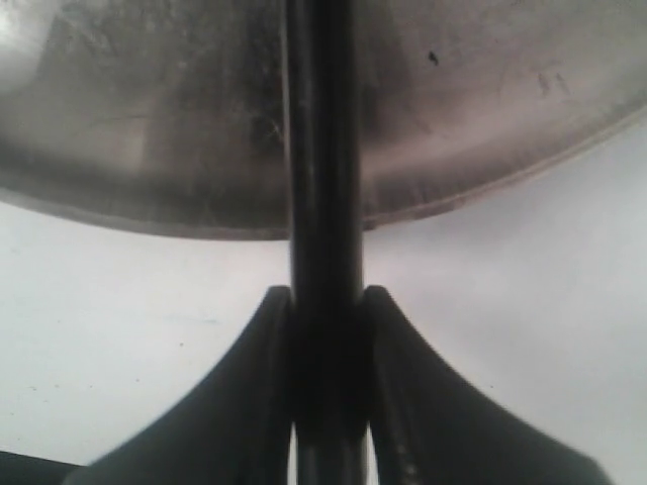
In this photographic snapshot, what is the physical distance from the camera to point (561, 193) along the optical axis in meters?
0.132

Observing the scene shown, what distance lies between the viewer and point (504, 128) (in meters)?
0.122

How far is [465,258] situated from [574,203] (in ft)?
0.104

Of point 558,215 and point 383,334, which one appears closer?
point 383,334

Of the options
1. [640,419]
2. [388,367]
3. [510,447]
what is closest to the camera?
[510,447]

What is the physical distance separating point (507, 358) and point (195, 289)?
0.330 feet

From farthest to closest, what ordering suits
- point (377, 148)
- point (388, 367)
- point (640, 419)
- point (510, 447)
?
point (640, 419) → point (377, 148) → point (388, 367) → point (510, 447)

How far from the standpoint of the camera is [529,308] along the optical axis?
15.2 cm

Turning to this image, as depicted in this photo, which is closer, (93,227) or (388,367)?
(388,367)

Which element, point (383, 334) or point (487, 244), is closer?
point (383, 334)

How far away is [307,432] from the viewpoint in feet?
0.341

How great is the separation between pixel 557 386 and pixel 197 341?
0.119m

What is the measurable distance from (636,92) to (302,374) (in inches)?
3.90

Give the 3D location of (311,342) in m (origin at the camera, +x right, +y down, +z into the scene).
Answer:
(-0.002, 0.025, 0.102)

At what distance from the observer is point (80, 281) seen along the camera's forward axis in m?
0.144

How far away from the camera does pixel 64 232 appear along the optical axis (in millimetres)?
135

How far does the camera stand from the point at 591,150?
0.411 feet

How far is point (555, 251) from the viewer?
14.2cm

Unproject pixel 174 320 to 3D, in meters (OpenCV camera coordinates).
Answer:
(-0.045, 0.031, 0.151)

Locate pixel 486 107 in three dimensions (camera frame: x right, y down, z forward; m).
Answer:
(0.039, -0.027, 0.120)

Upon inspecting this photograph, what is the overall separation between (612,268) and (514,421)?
98 millimetres

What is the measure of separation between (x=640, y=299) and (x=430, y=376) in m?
0.107

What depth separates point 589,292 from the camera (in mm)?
149
